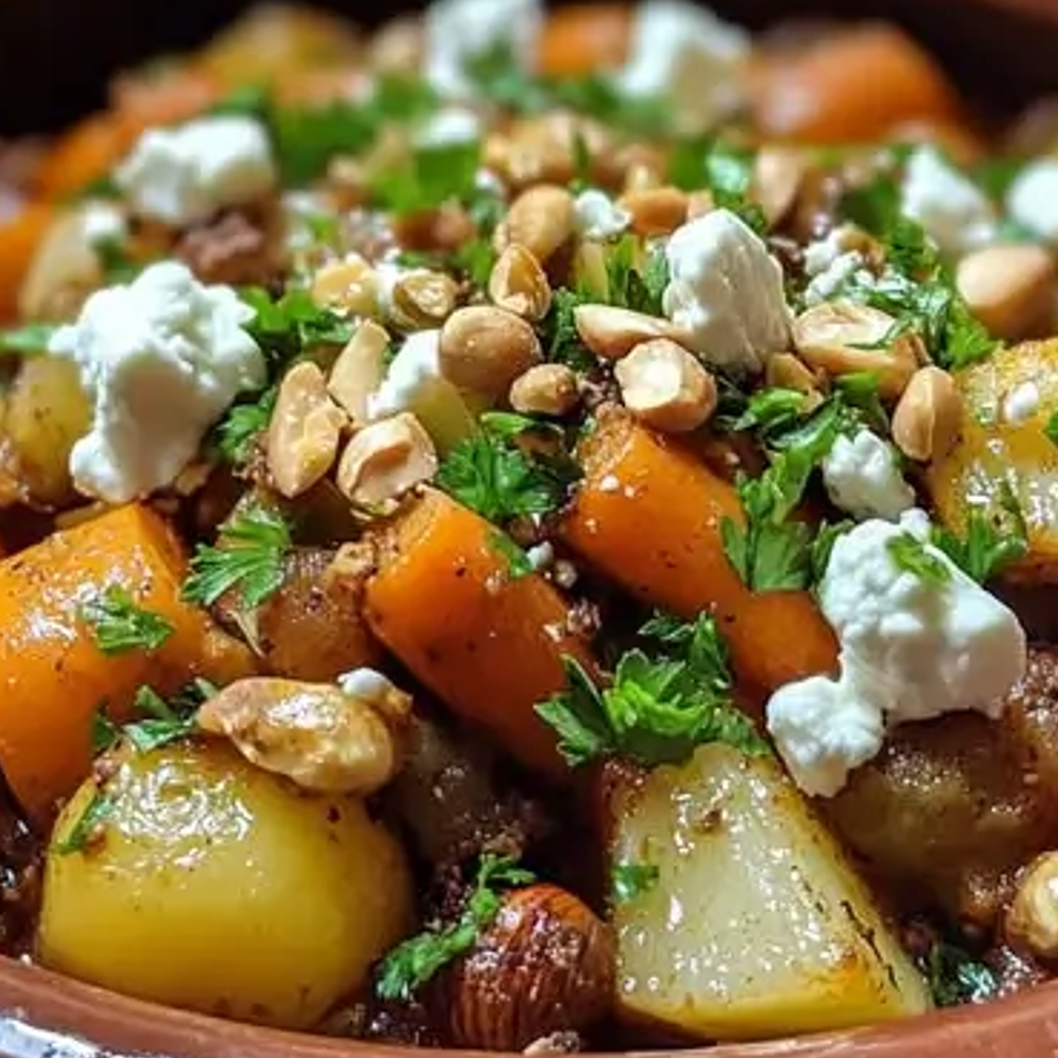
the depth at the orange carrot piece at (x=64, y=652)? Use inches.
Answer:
~15.6 in
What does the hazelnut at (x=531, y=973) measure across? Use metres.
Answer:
~0.014 m
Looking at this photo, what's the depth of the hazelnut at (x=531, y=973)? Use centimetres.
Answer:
~37.6 cm
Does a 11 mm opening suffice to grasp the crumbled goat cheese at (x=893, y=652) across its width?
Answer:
no
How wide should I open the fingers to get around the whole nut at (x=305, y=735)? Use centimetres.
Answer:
~1.0 cm
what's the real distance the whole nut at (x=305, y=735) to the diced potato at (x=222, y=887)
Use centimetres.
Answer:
~1.7 cm
